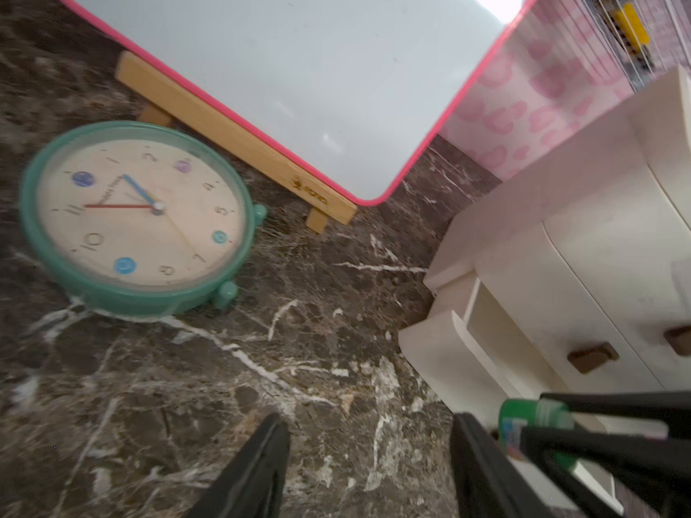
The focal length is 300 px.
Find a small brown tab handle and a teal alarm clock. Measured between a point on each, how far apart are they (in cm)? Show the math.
Small brown tab handle: at (590, 357), depth ≈ 29.2 cm
Teal alarm clock: at (140, 214), depth ≈ 19.7 cm
Offset across the image ≈ 37.9 cm
Depth offset = 29.2 − 19.7 = 9.5 cm
Straight-line distance = √(offset across the image² + depth offset²) = √(37.9² + 9.5²) = 39.1 cm
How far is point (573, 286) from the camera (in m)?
0.273
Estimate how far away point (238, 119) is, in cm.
23.8
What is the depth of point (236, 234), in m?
0.228
